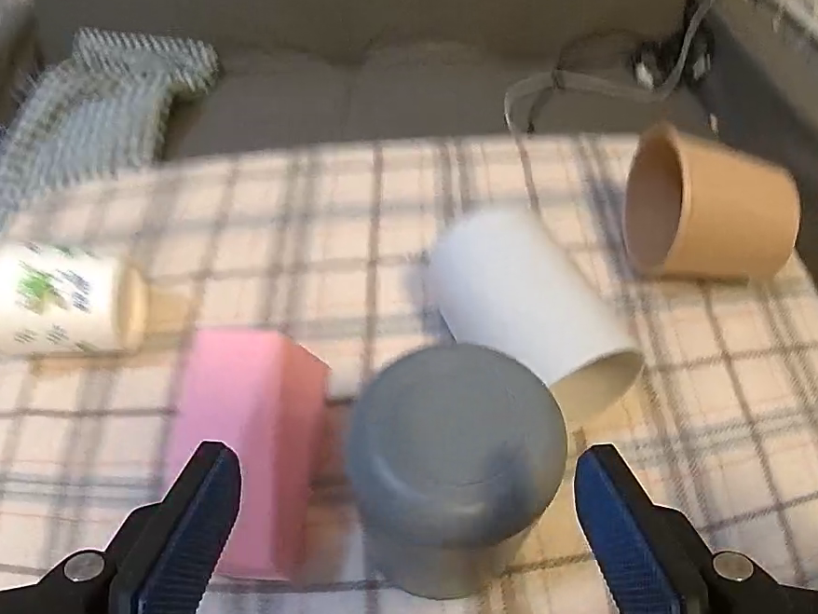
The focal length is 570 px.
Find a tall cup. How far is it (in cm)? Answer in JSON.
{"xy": [507, 290], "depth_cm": 24.2}
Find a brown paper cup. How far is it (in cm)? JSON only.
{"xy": [708, 210], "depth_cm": 27.3}
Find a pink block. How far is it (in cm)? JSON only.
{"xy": [252, 390], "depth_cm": 22.1}
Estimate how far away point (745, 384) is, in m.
0.283
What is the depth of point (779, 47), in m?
0.683
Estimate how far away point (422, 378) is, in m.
0.174
